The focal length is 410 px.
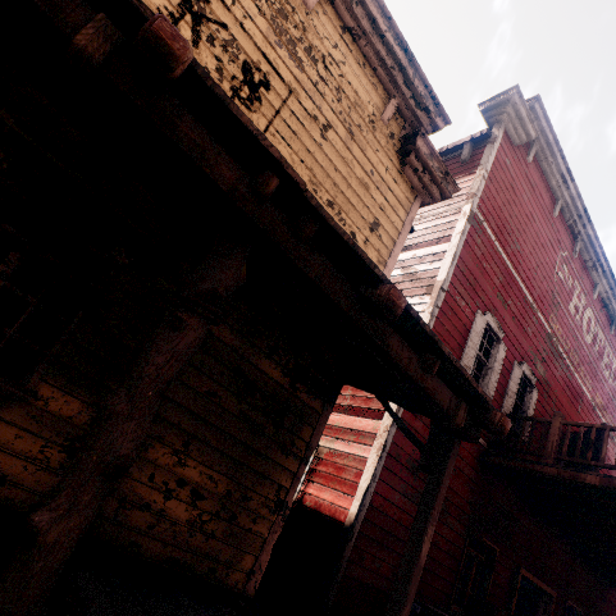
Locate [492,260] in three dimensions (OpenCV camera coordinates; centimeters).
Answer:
(400, -98, 941)

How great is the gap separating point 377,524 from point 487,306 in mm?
5190

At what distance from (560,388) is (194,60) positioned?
41.1 ft

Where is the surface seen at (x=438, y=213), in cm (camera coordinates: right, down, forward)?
(284, -203, 949)

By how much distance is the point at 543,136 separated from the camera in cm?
1112

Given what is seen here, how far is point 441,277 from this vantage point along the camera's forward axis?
26.6ft

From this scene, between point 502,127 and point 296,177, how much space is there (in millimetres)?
9336

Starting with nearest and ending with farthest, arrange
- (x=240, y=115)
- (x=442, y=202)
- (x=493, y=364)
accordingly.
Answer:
(x=240, y=115) → (x=493, y=364) → (x=442, y=202)

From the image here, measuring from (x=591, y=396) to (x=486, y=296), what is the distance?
7087mm

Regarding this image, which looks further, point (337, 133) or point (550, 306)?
point (550, 306)

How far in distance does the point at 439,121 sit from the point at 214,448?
6.54 meters

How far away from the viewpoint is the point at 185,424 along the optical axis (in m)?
4.24

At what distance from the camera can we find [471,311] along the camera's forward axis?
8696 millimetres

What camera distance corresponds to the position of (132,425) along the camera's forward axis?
215 centimetres

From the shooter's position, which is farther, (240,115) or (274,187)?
(274,187)

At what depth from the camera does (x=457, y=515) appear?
308 inches

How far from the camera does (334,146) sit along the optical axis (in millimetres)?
6171

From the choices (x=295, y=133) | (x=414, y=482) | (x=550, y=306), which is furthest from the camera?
(x=550, y=306)

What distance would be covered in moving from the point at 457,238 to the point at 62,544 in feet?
27.0

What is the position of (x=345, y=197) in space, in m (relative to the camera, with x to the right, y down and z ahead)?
(0.52, -1.59, 6.26)

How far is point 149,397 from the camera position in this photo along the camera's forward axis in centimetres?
223

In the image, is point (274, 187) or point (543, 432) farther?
point (543, 432)

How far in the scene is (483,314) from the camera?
898 cm
